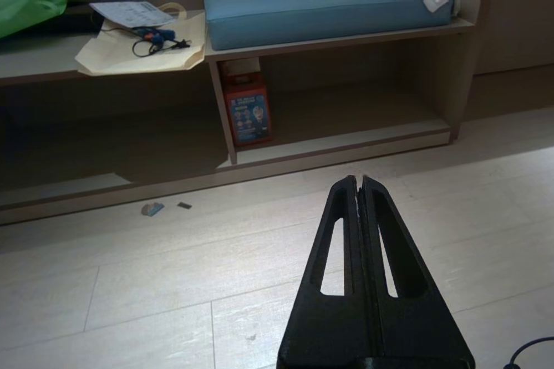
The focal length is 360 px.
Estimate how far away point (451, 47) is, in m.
1.228
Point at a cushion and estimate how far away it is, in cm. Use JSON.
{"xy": [247, 22], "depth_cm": 93.3}
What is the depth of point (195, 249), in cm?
98.7
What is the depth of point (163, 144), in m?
1.258
